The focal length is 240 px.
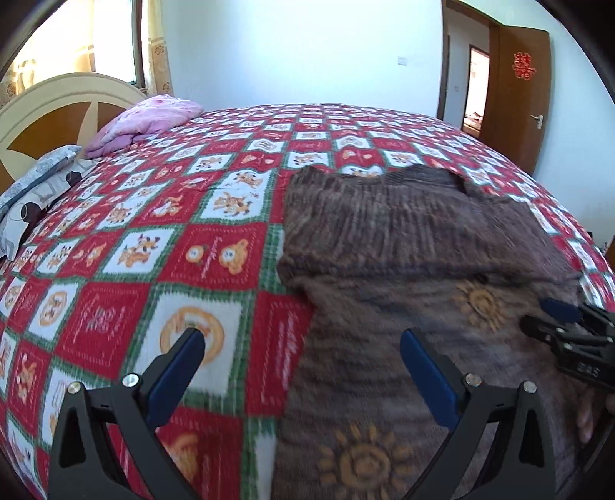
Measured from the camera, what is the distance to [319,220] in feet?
0.75

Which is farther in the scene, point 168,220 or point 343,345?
point 168,220

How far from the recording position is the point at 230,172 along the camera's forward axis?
36.0 centimetres

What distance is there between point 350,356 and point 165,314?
0.14 meters

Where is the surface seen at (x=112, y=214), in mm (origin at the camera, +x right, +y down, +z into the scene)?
(-298, -75, 280)

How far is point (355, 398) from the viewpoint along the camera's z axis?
0.379ft

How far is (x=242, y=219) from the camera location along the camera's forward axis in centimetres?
25.7

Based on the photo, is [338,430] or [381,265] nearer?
[338,430]

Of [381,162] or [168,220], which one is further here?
[381,162]

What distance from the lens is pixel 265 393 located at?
12.4 centimetres

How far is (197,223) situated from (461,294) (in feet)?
0.90

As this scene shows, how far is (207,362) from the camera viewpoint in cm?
13.6

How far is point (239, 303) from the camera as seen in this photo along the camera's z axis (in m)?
0.17

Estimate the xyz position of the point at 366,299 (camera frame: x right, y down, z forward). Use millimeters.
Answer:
(47, 26, 161)

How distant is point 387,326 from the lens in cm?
14.7

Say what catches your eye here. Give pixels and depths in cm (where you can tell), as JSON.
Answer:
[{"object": "grey patterned pillow", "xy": [39, 189]}, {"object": "pink pillow", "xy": [146, 119], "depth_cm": 72.3}, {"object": "bed", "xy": [192, 239], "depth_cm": 22.7}]

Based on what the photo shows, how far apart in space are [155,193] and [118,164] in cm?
42.0

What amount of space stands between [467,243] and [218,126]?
0.83 metres
